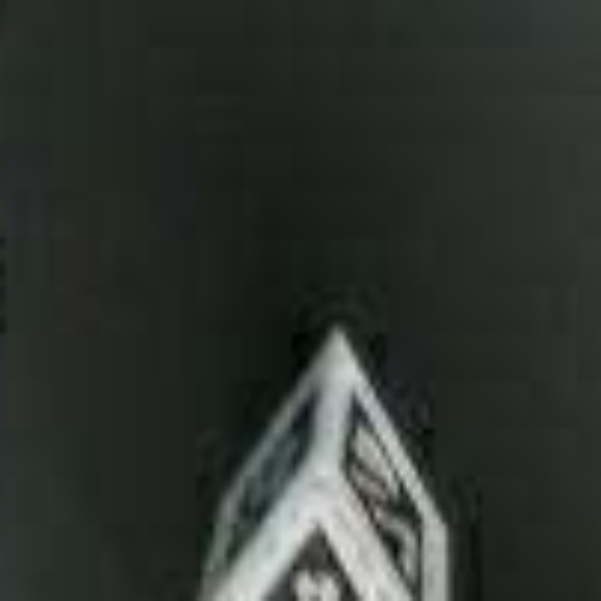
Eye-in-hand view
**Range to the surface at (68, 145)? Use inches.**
Its depth is about 6.8 in.

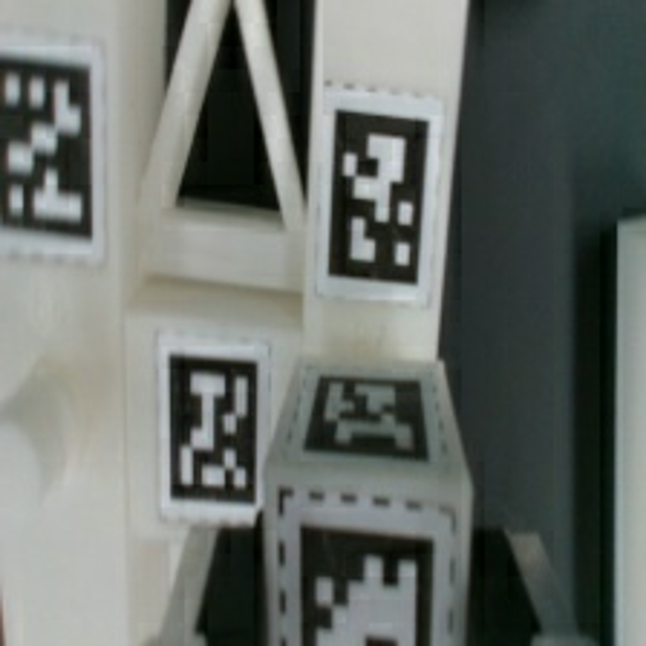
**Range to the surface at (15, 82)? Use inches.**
Its depth is about 3.7 in.

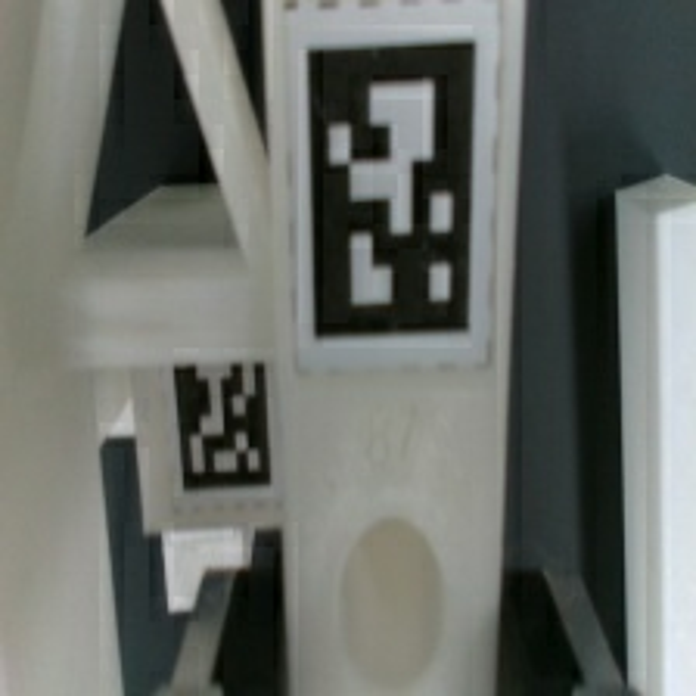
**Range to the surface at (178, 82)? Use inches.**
Its depth is about 7.6 in.

